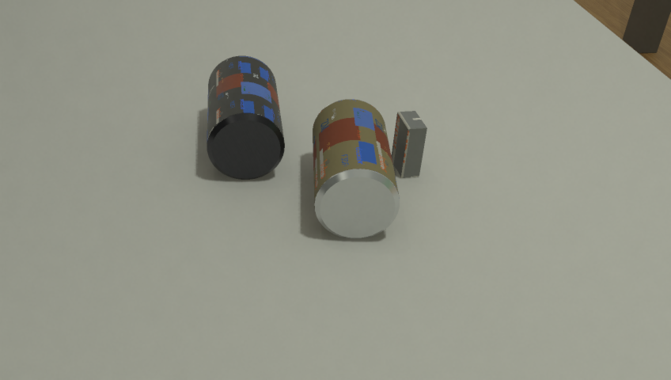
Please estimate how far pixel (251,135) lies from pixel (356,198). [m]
approximately 0.116 meters
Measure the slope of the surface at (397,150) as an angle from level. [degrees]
approximately 90°
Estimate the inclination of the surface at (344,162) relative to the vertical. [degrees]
approximately 69°
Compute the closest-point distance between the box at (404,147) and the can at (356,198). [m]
approximately 0.011 meters
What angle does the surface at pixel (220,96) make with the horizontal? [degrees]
approximately 41°
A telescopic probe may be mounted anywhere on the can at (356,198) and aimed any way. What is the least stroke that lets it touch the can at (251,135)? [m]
approximately 0.024 meters
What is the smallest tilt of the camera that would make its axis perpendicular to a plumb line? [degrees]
approximately 34°
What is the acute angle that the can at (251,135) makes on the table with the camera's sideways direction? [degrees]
approximately 82°
